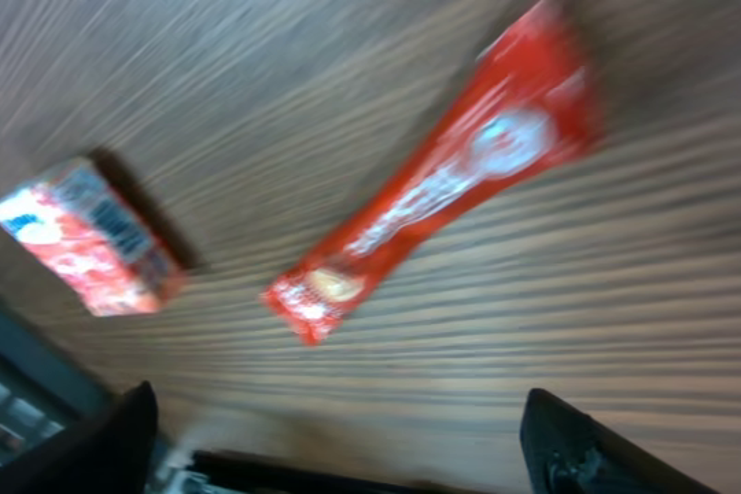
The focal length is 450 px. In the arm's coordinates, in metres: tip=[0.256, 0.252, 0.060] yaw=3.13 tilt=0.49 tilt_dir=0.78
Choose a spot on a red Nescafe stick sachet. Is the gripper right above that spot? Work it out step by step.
Red Nescafe stick sachet: at (446, 170)
Going straight down, the gripper lands at: (408, 236)
Error right in the image: about 0.007 m
Error up in the image: about 0.026 m
Image right, in the arm's axes = (cos(yaw), sin(yaw)) = (cos(3.13), sin(3.13)) = (-1.000, 0.012)
Image up, in the arm's axes = (-sin(yaw), cos(yaw)) = (-0.012, -1.000)
Move = error right * image right + error up * image up = 0.007 * (-1.000, 0.012) + 0.026 * (-0.012, -1.000) = (-0.007, -0.026) m
Target = tip + move = (0.256, 0.252) + (-0.007, -0.026) = (0.249, 0.226) m
Distance to move = sqrt((-0.007)^2 + (-0.026)^2) = 0.027 m
Lined up (within 0.02 m)? 0.027 >= 0.02, so no
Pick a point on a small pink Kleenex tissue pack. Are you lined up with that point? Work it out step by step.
Small pink Kleenex tissue pack: at (89, 233)
Going straight down, the gripper lands at: (408, 236)
Error right in the image: about -0.127 m
Error up in the image: about -0.031 m
Image right, in the arm's axes = (cos(yaw), sin(yaw)) = (cos(3.13), sin(3.13)) = (-1.000, 0.012)
Image up, in the arm's axes = (-sin(yaw), cos(yaw)) = (-0.012, -1.000)
Move = error right * image right + error up * image up = -0.127 * (-1.000, 0.012) + (-0.031) * (-0.012, -1.000) = (0.127, 0.029) m
Target = tip + move = (0.256, 0.252) + (0.127, 0.029) = (0.383, 0.281) m
Distance to move = sqrt(0.127^2 + 0.029^2) = 0.130 m
Lined up (within 0.02 m)? 0.130 >= 0.02, so no
